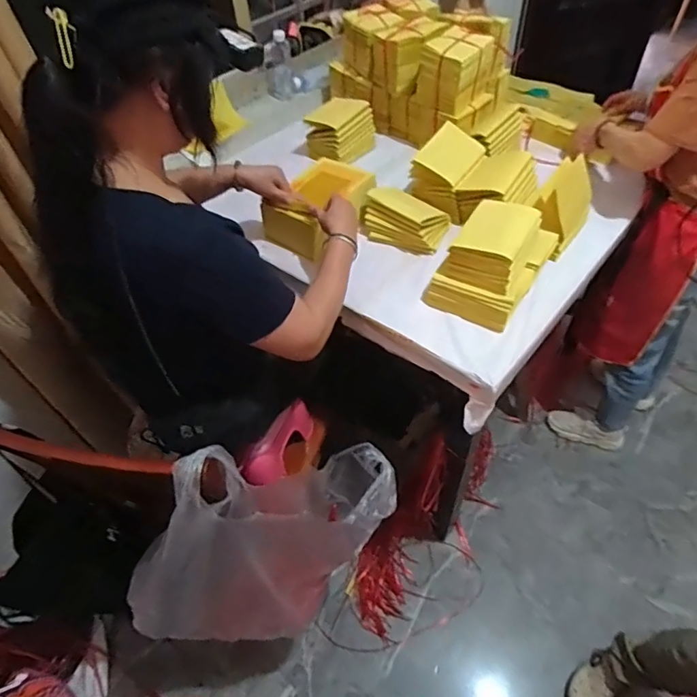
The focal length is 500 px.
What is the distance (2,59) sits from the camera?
2.603ft

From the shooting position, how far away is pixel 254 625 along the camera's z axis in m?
0.99

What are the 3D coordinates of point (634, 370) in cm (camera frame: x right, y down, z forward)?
(80.0, 6.2, 138.8)

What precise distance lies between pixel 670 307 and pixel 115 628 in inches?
65.11

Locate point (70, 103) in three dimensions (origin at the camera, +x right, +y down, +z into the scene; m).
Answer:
(-0.337, -0.298, 0.601)

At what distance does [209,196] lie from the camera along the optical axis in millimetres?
1015

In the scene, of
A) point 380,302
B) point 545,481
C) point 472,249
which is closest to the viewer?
point 472,249

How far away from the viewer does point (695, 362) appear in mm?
1793

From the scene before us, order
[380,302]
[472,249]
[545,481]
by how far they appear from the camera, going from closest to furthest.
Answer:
[472,249]
[380,302]
[545,481]

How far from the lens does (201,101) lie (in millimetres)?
638

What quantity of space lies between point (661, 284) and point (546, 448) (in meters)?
0.68

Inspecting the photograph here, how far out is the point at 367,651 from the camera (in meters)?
1.32

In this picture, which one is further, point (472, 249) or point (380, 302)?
point (380, 302)

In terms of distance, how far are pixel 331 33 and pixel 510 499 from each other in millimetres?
1542

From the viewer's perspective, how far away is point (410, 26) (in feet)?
3.89

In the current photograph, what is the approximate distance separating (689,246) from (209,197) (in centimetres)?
104.4

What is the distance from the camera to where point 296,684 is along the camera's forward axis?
1.28 metres

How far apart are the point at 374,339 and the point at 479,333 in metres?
0.20

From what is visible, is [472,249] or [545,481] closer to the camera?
[472,249]

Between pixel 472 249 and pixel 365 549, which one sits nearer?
pixel 472 249

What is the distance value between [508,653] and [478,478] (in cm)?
48.3

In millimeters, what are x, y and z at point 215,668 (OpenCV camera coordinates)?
(-345, 829, 1283)

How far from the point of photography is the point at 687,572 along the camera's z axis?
52.59 inches
